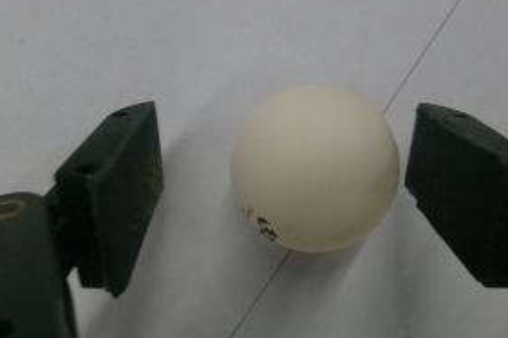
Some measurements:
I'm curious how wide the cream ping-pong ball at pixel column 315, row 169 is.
My estimate is 0.037 metres.
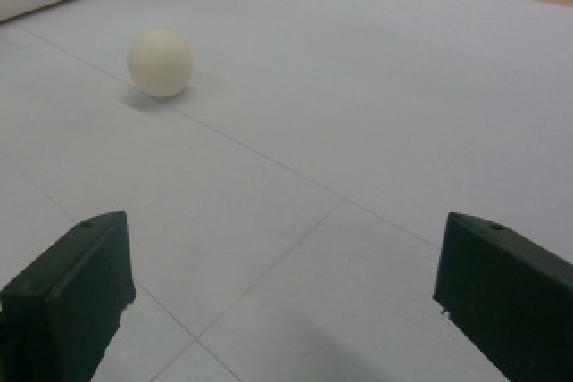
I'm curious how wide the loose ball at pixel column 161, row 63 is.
My estimate is 0.038 metres.
